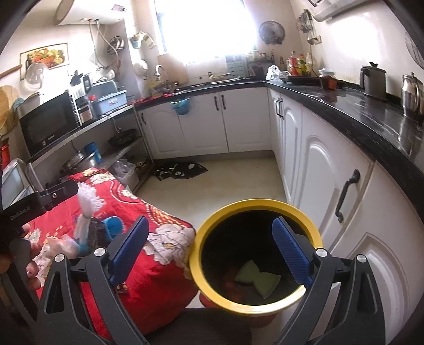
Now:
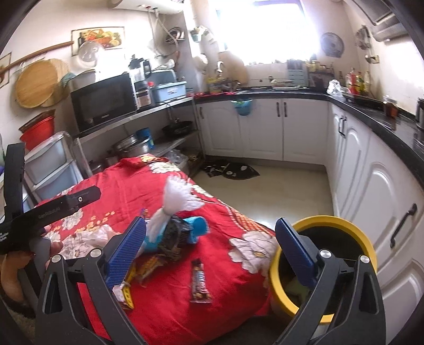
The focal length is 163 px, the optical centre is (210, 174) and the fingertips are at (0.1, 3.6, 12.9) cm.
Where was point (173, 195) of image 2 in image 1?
[81, 199]
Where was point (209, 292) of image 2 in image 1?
[126, 284]
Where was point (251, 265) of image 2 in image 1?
[162, 257]
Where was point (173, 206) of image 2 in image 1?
[86, 209]
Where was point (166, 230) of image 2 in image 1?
[89, 232]
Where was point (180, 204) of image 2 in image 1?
[89, 207]
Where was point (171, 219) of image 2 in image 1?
[91, 221]
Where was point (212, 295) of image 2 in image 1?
[129, 287]
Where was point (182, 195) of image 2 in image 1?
[86, 197]
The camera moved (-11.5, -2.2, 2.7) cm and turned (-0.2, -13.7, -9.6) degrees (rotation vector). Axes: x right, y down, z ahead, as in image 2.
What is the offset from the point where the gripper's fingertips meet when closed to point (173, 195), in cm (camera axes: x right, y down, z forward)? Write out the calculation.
Match in image 1: (81, 199)
Lens distortion: too large to triangulate
Depth by eye ≈ 23.6 cm
Right of the camera ≈ -5.5 cm
Down from the camera ≈ 3.1 cm
Offset = (right, down, depth) − fingertips = (-5.5, 3.1, 23.6) − (0.1, 3.6, 12.9) = (-5.6, -0.5, 10.7) cm
Is that point where the fingertips would close? no
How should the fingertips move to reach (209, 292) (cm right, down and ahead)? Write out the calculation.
Match in image 1: (126, 284)
Lens distortion: too large to triangulate
Depth by eye ≈ 19.9 cm
Right of the camera ≈ -0.2 cm
Down from the camera ≈ 17.9 cm
Offset = (right, down, depth) − fingertips = (-0.2, 17.9, 19.9) − (0.1, 3.6, 12.9) = (-0.3, 14.3, 7.0) cm
Is that point where the fingertips would close? no
